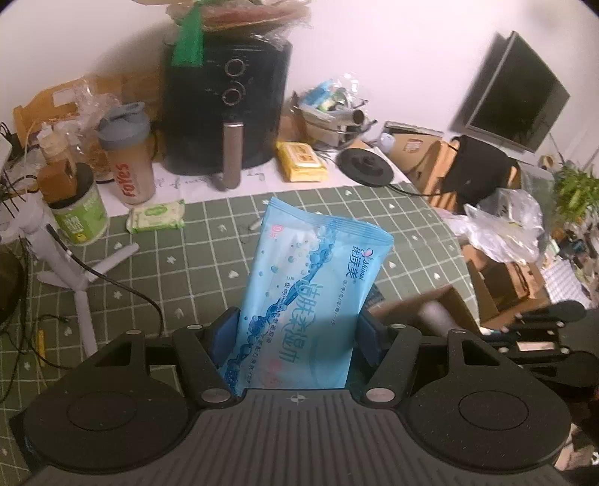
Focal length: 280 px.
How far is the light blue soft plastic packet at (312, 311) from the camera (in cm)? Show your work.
Physical span ≈ 5.8 cm
Endpoints: (246, 292), (356, 324)
Apparent span = √((356 − 246)² + (324 − 292)²) = 115 px
Depth = focal length × physical span ÷ apparent span = 280 × 5.8 ÷ 115 = 14.1 cm
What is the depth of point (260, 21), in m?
0.291
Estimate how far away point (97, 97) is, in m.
0.468
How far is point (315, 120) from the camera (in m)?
0.555
